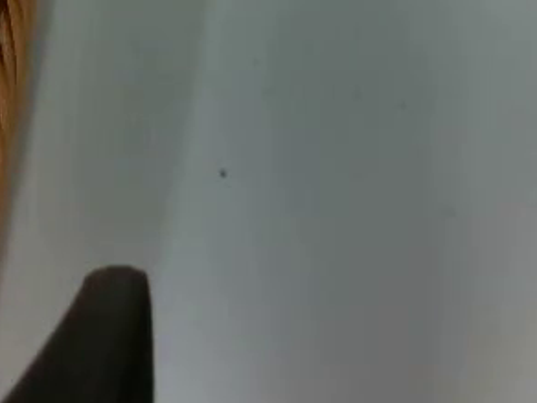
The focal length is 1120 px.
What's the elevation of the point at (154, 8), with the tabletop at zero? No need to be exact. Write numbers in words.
Zero centimetres
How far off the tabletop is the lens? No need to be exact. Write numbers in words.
Thirty-seven centimetres
